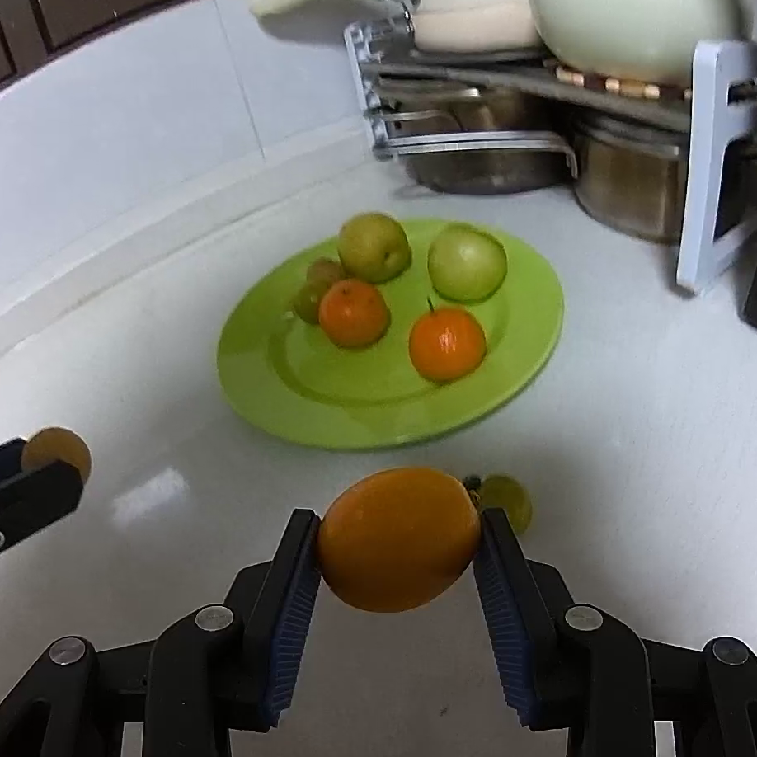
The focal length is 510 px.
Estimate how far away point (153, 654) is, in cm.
6.5
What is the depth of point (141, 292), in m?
0.45
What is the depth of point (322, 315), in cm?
30.5
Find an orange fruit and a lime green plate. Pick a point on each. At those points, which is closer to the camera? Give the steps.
Orange fruit: at (401, 533), depth ≈ 10.2 cm
Lime green plate: at (309, 392), depth ≈ 29.0 cm
Comparison: 10.2 < 29.0
Closer to the camera: orange fruit
